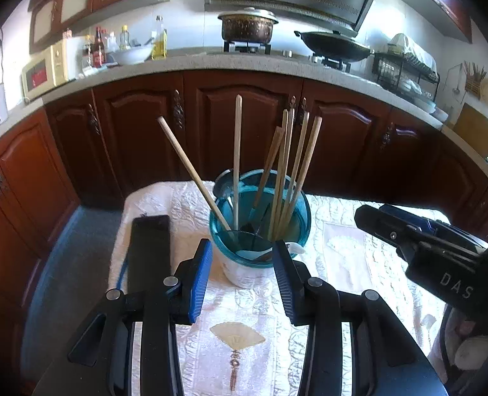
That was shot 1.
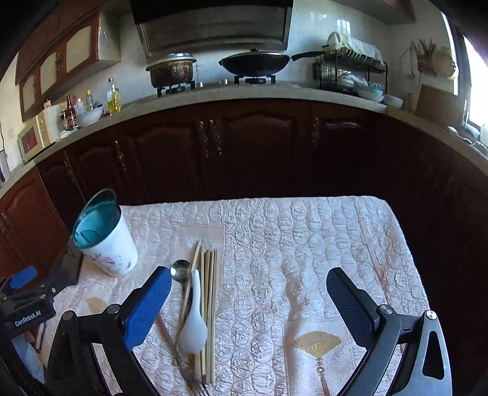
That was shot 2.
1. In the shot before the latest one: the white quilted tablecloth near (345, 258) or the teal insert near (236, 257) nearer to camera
the teal insert
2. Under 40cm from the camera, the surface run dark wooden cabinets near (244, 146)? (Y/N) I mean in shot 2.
N
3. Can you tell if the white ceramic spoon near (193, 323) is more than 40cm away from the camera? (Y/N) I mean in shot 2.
N
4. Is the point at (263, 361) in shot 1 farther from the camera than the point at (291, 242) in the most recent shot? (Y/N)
N
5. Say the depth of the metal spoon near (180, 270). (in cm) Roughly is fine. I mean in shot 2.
30cm
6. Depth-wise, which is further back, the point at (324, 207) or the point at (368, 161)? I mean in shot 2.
the point at (368, 161)
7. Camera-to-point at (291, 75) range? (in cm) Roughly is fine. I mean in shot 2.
95cm
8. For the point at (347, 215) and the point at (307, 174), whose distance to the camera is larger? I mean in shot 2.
the point at (307, 174)
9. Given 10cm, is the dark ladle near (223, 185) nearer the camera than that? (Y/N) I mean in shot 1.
N
